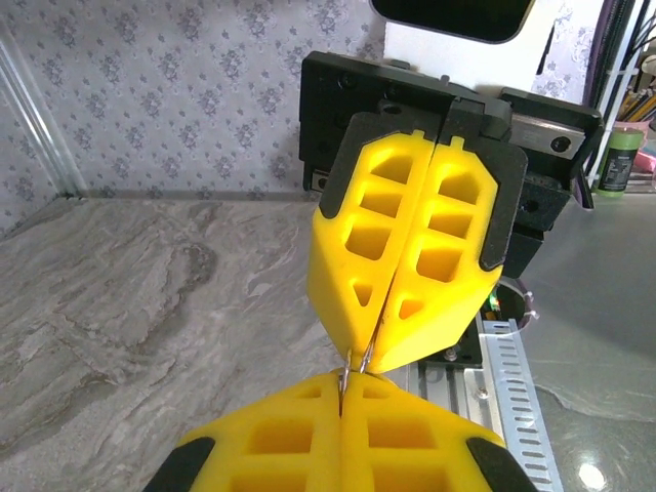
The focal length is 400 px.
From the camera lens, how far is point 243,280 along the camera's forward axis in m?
0.58

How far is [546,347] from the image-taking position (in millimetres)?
452

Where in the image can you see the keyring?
(345,376)

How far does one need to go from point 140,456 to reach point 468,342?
1.177ft

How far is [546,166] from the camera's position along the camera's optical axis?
140mm

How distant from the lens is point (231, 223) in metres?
0.70

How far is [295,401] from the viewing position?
0.08 metres

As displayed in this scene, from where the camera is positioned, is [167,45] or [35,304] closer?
[35,304]

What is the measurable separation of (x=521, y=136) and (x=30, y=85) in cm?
92.7

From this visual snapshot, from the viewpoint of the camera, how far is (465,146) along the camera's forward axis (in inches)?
4.51

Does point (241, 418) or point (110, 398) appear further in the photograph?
point (110, 398)

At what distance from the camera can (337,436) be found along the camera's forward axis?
6.5 cm

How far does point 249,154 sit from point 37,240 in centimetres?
40.4

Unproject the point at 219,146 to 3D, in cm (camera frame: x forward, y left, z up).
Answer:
(78.7, 22.2, 19.7)

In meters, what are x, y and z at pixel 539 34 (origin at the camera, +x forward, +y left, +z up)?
(0.119, -0.062, 0.064)

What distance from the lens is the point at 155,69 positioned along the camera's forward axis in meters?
0.71

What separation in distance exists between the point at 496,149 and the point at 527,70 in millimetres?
38

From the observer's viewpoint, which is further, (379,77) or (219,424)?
(379,77)
